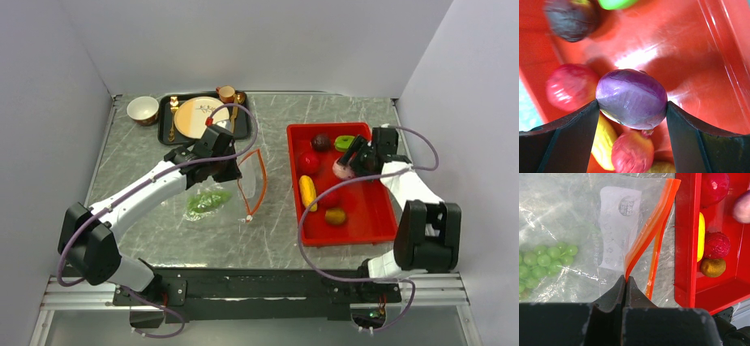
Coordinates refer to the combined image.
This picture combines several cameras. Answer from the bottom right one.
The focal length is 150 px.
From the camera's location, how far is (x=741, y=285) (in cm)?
44.7

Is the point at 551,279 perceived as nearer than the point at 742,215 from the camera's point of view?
Yes

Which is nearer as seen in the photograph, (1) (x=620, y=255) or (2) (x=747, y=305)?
(1) (x=620, y=255)

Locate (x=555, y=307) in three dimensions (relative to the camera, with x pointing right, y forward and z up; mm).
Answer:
(-18, 33, -11)

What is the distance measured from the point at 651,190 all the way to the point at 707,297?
318mm

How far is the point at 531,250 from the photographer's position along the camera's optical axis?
237mm

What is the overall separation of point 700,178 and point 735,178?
0.211 m

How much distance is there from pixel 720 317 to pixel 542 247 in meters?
0.549

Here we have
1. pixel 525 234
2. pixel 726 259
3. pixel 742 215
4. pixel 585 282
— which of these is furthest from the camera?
pixel 726 259

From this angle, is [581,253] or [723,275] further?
[723,275]

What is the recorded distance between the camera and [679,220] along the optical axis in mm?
312

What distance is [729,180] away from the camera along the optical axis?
0.275 m

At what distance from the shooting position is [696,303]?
38.4 centimetres

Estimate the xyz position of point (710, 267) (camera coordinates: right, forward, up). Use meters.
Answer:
(0.194, 0.373, -0.020)

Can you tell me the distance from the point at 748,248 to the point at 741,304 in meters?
0.257

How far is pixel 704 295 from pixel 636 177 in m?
0.351

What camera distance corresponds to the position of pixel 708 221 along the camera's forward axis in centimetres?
37.4

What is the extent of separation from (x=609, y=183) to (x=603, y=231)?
0.086 metres

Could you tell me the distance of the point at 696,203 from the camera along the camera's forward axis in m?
0.256

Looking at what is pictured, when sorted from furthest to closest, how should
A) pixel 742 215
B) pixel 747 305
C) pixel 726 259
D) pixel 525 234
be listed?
1. pixel 747 305
2. pixel 726 259
3. pixel 742 215
4. pixel 525 234

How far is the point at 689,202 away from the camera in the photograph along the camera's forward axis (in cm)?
27.4

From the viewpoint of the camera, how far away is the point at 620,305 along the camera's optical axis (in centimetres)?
7.5

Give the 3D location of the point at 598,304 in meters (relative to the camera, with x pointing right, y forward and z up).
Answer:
(-0.018, 0.075, -0.023)
